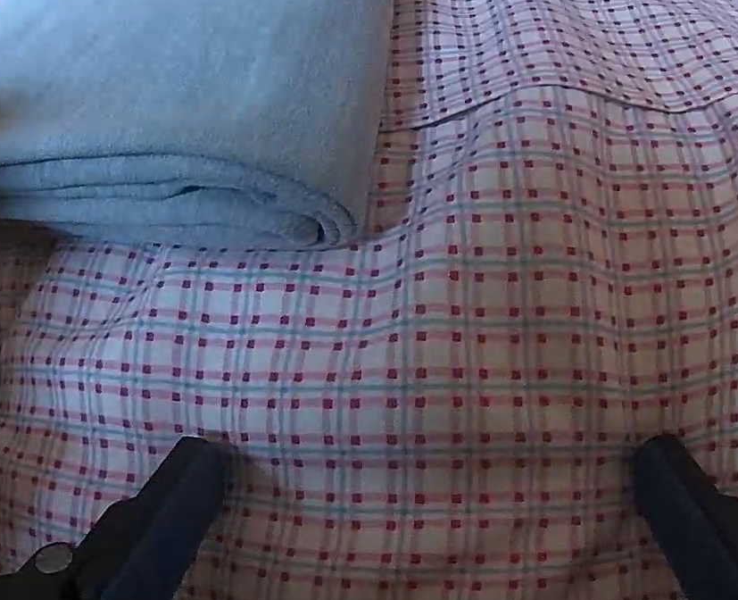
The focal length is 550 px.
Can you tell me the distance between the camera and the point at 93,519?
0.341 feet

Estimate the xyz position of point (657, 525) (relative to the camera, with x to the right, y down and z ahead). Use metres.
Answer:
(0.050, 0.040, 0.081)

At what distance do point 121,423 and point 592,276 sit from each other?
106 millimetres

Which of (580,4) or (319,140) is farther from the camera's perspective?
(580,4)

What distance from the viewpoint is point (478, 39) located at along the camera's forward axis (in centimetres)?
14.7

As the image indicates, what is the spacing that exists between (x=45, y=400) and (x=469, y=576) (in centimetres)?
10.3

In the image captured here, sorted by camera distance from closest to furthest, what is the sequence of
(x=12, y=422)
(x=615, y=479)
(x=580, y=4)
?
(x=615, y=479)
(x=12, y=422)
(x=580, y=4)

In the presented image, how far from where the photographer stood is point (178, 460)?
0.310 feet

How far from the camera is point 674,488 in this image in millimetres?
79

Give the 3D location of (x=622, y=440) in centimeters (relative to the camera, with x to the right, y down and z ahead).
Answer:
(4.8, 2.7, 9.5)

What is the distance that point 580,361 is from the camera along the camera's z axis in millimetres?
102

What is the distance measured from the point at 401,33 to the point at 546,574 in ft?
0.486

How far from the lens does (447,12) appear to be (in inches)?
6.11

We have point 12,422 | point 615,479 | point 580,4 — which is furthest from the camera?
point 580,4

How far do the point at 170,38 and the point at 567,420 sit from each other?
0.124 m

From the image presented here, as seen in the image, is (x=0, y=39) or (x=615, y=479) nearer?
(x=615, y=479)

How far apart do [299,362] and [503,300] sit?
43 millimetres

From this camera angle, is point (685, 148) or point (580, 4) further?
point (580, 4)

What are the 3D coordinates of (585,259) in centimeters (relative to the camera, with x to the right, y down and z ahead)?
(4.5, -0.8, 10.8)

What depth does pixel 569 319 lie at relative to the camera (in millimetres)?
104

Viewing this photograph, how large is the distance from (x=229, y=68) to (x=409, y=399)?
3.15 inches

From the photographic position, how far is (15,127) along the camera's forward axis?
0.108 metres

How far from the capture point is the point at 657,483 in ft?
0.275
